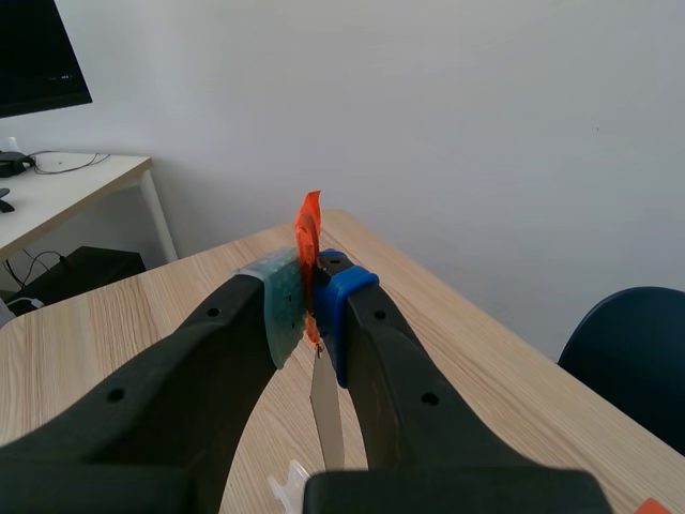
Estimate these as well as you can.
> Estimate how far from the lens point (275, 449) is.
44.2 cm.
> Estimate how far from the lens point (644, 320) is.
49.6 cm.
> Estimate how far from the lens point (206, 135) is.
107.4 cm.
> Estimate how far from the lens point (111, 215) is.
125.9 cm.
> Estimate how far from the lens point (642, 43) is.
72.3 cm.
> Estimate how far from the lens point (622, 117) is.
79.8 cm.
